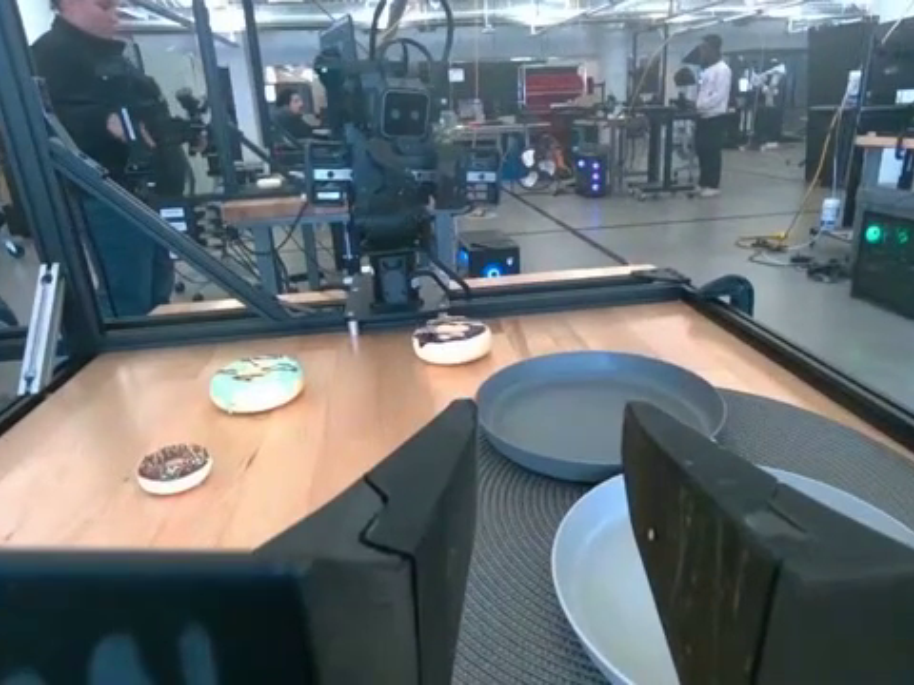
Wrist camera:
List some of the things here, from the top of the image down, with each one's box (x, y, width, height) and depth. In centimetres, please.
1. black computer tower: [575, 145, 36, 53], 422.6 cm
2. black and white donut: [413, 316, 78, 49], 64.4 cm
3. dark gray plate: [478, 352, 249, 131], 50.1 cm
4. green frosted donut: [209, 356, 96, 57], 55.2 cm
5. chocolate sprinkle donut: [139, 443, 72, 38], 44.9 cm
6. black and white donut: [137, 443, 76, 54], 44.4 cm

